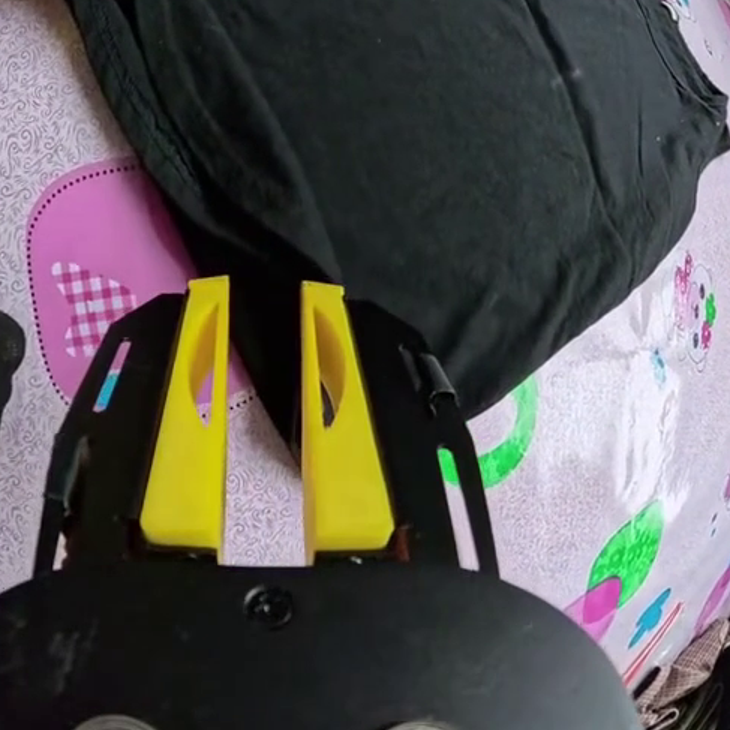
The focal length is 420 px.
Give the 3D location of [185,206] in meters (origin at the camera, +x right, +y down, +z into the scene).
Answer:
(-0.145, -0.128, 0.303)

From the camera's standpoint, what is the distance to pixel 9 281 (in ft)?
0.848

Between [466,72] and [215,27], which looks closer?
[215,27]

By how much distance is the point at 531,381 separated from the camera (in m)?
0.488

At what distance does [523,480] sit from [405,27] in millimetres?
535

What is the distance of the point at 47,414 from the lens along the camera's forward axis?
29.1cm

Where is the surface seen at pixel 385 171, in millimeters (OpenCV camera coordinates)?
(25, -179, 369)

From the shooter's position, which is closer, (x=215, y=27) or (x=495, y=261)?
(x=215, y=27)

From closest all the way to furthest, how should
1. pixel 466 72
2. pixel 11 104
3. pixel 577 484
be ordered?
pixel 11 104 → pixel 466 72 → pixel 577 484

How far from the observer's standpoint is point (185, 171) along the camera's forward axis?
0.983 ft

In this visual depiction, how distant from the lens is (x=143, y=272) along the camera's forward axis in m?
0.304

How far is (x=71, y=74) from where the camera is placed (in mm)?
243

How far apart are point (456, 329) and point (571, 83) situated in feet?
1.257

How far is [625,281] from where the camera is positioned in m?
0.521

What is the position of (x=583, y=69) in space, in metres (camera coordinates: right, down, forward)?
(0.335, -0.386, 0.466)

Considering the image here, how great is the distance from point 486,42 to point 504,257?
0.257 metres

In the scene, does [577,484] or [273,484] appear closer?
[273,484]

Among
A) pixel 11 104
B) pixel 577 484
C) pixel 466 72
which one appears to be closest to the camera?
pixel 11 104

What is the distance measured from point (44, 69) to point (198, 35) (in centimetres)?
14.8

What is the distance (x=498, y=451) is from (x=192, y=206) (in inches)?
16.33

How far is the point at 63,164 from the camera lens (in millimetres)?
259

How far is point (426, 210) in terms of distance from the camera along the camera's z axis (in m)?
0.392

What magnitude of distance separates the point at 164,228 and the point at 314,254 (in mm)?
131
